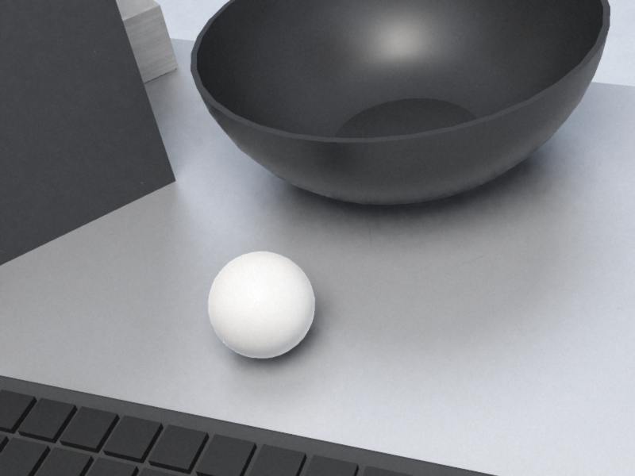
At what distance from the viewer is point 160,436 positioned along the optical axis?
319mm

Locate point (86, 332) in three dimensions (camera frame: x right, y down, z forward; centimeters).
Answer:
(-10.3, 4.2, 38.8)

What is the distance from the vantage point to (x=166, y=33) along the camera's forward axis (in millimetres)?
544

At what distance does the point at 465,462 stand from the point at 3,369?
0.202 metres

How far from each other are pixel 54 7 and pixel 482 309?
22.7 centimetres

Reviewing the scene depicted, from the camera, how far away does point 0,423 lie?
0.333 metres

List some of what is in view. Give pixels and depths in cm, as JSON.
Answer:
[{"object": "bowl", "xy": [396, 88], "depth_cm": 48.9}]

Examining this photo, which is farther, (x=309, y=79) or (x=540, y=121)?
(x=309, y=79)

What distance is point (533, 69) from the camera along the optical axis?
45.0 cm

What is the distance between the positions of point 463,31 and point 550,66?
0.064 m

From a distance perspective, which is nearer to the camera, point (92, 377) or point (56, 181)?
point (92, 377)

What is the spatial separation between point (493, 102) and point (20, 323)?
261 millimetres

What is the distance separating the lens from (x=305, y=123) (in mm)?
471

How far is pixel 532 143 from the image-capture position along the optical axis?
0.366 meters

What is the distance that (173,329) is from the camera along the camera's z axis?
1.248 ft

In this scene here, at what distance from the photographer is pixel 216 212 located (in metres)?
0.440

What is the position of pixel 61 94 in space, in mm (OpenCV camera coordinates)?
(-119, -67, 408)

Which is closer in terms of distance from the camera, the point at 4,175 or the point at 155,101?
the point at 4,175
